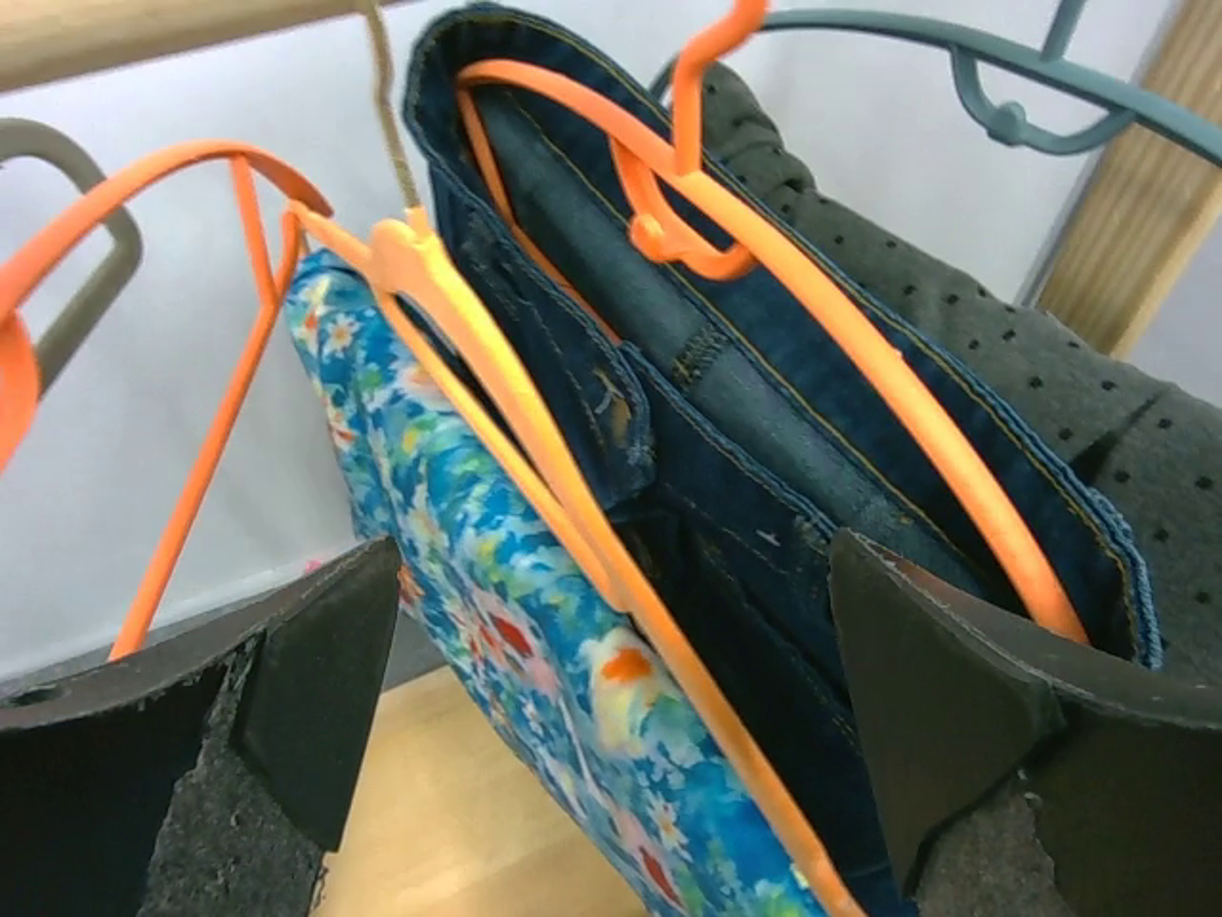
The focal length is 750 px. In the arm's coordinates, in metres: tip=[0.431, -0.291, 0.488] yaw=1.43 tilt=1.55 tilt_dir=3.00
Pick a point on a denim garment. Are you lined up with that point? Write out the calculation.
Denim garment: at (728, 434)
Where the gripper would land, going straight down: (625, 723)
Offset right in the picture ≈ 0.033 m
Offset up in the picture ≈ 0.065 m
Picture right, in the arm's axes = (cos(yaw), sin(yaw)) = (cos(1.43), sin(1.43)) = (0.140, 0.990)
Picture up, in the arm's axes = (-sin(yaw), cos(yaw)) = (-0.990, 0.140)
Move = offset right × picture right + offset up × picture up = 0.033 × (0.140, 0.990) + 0.065 × (-0.990, 0.140) = (-0.060, 0.042) m
New position = tip + move = (0.431, -0.291) + (-0.060, 0.042) = (0.371, -0.249) m
Distance to move = √((-0.060)² + 0.042²) = 0.073 m
Lined up (within 0.02 m)? 0.073 ≥ 0.02, so no
